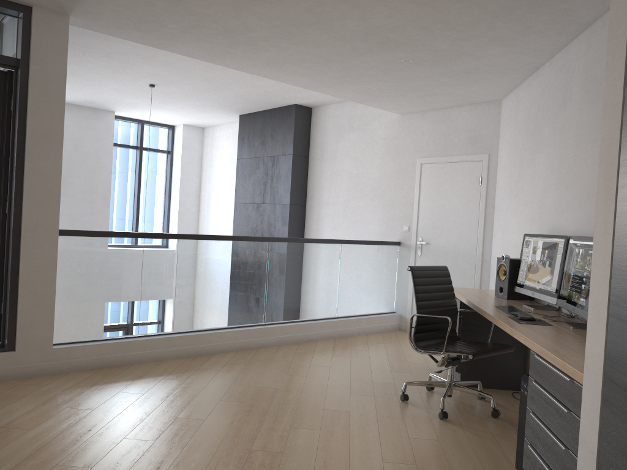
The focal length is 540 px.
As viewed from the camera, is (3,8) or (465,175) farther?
(465,175)

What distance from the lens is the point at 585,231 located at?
139 inches

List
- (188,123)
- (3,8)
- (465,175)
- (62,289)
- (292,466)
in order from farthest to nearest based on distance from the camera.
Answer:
(188,123), (465,175), (62,289), (3,8), (292,466)

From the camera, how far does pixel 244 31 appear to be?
13.7 feet

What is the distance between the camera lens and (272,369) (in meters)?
4.61

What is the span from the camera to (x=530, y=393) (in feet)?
8.68

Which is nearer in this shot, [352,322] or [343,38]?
[343,38]

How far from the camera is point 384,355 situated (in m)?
5.36

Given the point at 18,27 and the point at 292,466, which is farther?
the point at 18,27

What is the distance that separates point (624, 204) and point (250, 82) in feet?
18.6

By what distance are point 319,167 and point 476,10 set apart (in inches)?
182

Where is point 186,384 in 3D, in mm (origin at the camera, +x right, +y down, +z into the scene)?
(-954, 1120, 4079)

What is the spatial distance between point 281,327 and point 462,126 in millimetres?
3031

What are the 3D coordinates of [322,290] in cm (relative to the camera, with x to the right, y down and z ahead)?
(10, 62, 601)

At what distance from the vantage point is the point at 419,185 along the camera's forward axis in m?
6.60

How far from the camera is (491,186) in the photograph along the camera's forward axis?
19.3 ft

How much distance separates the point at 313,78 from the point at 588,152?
276 centimetres

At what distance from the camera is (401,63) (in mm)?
4722

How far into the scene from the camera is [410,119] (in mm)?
6743

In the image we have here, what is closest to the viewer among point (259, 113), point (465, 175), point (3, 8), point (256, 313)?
point (3, 8)

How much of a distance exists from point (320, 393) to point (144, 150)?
7.57 m

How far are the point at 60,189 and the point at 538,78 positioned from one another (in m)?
4.00

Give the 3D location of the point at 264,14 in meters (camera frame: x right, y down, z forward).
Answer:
(-0.34, -1.54, 3.79)
